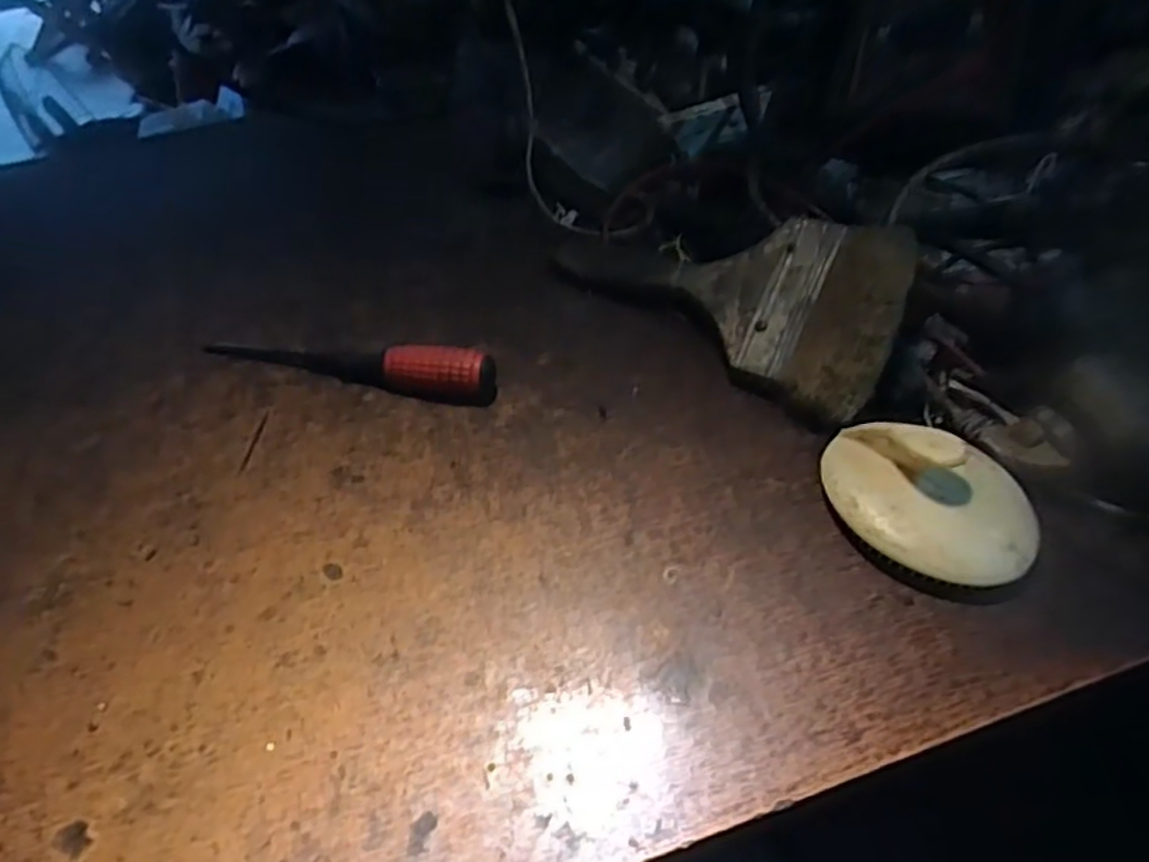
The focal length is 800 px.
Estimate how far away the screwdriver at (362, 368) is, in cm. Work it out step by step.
Edge pixels: (204, 350), (495, 379)
Actual size across the view ≈ 15.7 cm
Apparent size = √((495 - 204)² + (379 - 350)²) = 292 px
Depth = focal length · actual size / apparent size = 800 · 15.7 / 292 = 43.0 cm
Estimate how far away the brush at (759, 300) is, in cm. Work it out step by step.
Edge pixels: (565, 241), (863, 410)
Actual size across the view ≈ 18.5 cm
Apparent size = √((863 - 565)² + (410 - 241)²) = 343 px
Depth = focal length · actual size / apparent size = 800 · 18.5 / 343 = 43.1 cm
